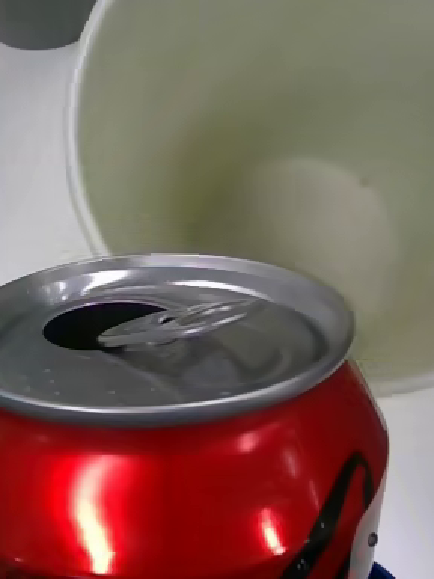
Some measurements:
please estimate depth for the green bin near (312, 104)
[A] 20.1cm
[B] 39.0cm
[B]
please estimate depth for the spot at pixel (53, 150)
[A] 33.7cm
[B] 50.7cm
[B]
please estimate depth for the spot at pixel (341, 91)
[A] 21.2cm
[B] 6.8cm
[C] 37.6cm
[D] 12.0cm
[C]
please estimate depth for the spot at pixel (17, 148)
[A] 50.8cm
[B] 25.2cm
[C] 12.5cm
[A]
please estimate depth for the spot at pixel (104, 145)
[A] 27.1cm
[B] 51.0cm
[A]
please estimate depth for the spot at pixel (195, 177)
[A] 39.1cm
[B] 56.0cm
[A]
